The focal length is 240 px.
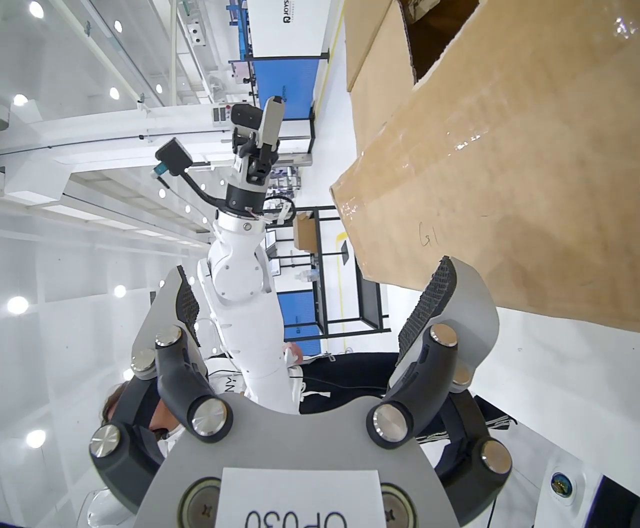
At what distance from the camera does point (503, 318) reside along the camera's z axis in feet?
0.953

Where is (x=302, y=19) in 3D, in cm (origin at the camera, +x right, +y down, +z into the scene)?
(-6.6, -263.6, 250.5)

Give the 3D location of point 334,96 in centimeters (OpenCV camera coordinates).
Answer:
(30.7, -195.6, 288.2)

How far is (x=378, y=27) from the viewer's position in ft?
0.675

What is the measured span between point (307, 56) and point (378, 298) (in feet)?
10.664

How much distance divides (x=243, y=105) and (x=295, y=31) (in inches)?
130.66

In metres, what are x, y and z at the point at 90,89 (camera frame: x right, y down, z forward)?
(-3.280, -2.498, 3.319)

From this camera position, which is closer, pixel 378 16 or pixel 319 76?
pixel 378 16

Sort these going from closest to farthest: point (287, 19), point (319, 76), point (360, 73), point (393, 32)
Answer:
1. point (393, 32)
2. point (360, 73)
3. point (287, 19)
4. point (319, 76)

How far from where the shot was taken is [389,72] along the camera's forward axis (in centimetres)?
21.4

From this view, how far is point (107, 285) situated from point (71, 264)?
753mm

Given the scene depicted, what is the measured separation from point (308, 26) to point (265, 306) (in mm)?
3491

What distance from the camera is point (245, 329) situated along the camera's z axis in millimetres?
388

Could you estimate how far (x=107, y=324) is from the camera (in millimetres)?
4326

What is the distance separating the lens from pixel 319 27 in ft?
8.575

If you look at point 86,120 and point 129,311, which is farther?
point 129,311

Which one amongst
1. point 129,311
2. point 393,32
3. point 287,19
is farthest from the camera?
point 129,311

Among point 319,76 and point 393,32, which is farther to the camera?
point 319,76

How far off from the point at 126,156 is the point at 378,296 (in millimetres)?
3789

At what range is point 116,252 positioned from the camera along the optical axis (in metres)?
4.636

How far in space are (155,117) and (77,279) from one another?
301.5 cm

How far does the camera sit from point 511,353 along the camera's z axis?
0.912 ft

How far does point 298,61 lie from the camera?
3.032 m
